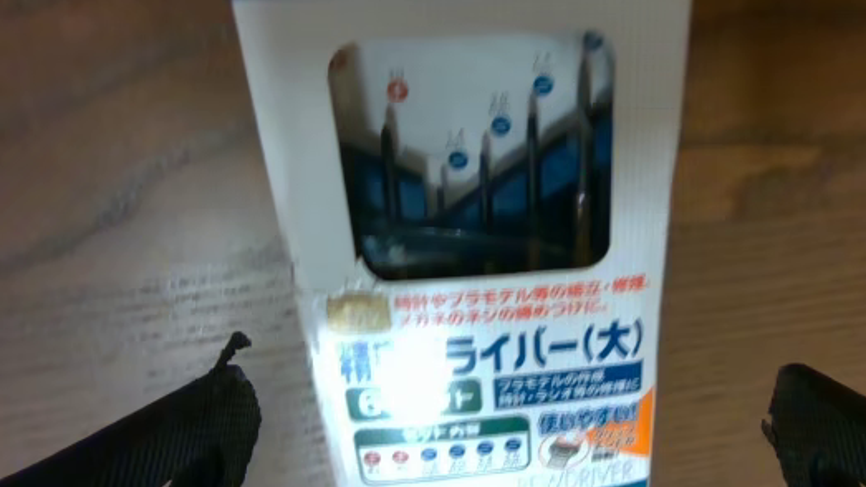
1. Is the box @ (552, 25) on the gripper's line, within 50 millimetres? Reply YES or NO.
NO
2. How far in front of the end effector tip, along its axis, is the box? Don't use digits.
twenty-two millimetres
